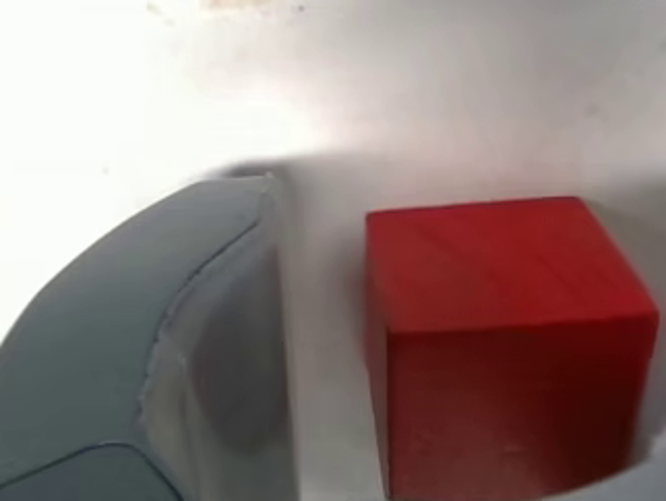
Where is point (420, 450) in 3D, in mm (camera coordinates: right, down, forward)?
(13, 31, 127)

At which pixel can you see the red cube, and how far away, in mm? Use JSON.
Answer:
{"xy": [505, 342], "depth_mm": 119}

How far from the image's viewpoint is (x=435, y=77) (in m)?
0.139

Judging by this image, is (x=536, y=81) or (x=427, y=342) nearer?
(x=427, y=342)

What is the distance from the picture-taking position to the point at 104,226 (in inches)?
5.85

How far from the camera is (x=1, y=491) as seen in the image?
70 millimetres

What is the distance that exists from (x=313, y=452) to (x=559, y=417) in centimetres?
6.8

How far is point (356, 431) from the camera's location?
0.176 meters

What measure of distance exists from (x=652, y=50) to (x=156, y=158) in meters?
0.086

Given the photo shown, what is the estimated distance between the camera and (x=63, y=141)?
0.140m

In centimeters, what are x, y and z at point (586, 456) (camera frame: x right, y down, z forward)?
(3.9, 3.2, 12.7)

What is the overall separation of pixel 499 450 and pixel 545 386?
13 mm

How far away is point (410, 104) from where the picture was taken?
14.1 cm

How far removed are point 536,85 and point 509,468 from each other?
0.064 metres

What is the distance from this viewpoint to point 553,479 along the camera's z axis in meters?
0.129

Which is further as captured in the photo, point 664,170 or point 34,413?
point 664,170

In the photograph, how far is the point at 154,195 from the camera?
14.6 cm

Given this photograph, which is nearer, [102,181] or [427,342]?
[427,342]
